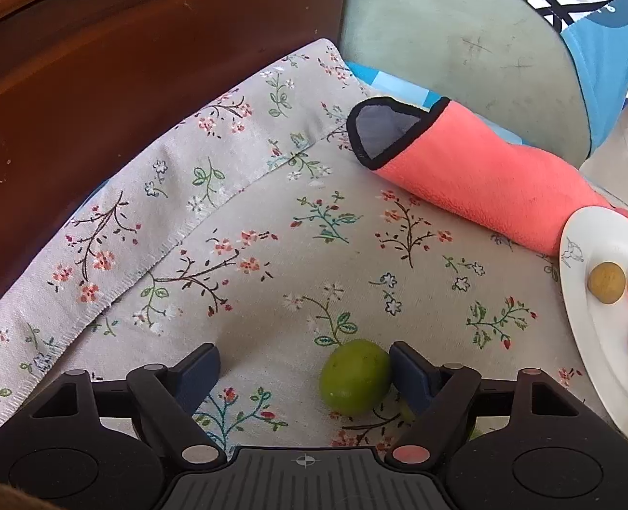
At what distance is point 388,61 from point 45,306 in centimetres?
39.6

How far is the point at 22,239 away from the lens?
0.488 ft

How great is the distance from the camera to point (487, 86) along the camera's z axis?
0.322m

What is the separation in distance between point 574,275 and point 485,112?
22.7 cm

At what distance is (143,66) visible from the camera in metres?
0.168

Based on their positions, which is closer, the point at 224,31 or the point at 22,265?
the point at 22,265

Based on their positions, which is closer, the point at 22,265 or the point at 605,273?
the point at 22,265

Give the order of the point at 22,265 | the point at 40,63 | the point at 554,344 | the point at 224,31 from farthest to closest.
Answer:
1. the point at 224,31
2. the point at 554,344
3. the point at 22,265
4. the point at 40,63

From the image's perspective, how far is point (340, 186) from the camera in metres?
0.238

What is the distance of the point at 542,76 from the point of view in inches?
10.87

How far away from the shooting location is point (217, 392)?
0.152m

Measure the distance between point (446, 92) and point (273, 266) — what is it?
0.978ft

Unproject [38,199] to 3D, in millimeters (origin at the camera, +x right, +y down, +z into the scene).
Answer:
(-145, -31, 149)

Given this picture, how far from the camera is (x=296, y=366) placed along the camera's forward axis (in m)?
0.162

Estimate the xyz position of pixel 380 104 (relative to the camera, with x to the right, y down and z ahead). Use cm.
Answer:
(5.6, -12.6, 28.1)

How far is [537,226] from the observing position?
217mm

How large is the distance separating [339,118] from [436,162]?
108 millimetres

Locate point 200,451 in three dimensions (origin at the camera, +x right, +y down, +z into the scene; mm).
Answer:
(-22, 38, 60)

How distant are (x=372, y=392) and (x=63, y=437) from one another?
0.382 feet

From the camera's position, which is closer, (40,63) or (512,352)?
(40,63)

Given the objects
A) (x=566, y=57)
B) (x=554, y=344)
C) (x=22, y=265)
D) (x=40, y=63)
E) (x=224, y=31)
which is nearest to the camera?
(x=40, y=63)

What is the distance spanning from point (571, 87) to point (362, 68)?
0.725 feet

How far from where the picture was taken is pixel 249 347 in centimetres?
16.6
